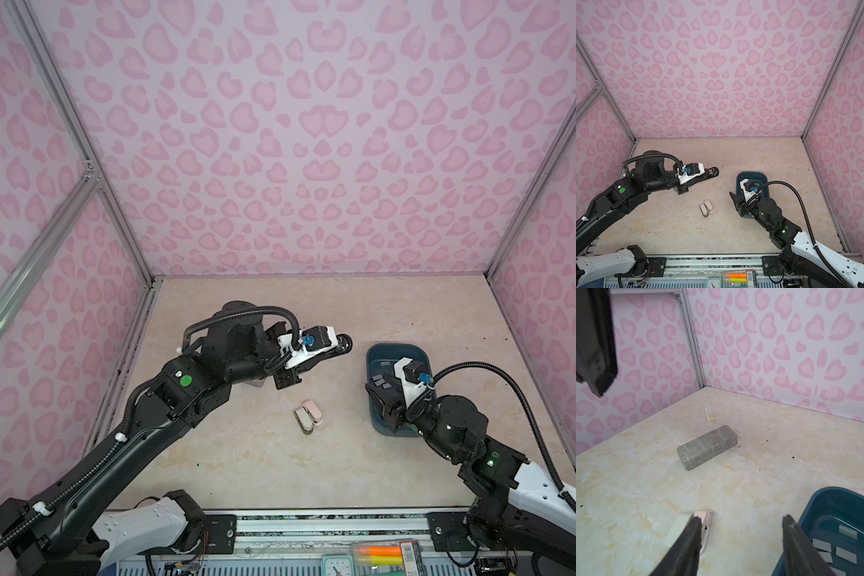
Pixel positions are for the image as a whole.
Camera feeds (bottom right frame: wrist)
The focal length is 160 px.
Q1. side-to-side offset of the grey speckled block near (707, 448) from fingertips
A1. left: 3.2 inches

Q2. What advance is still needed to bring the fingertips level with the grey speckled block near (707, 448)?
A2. 11.7 inches

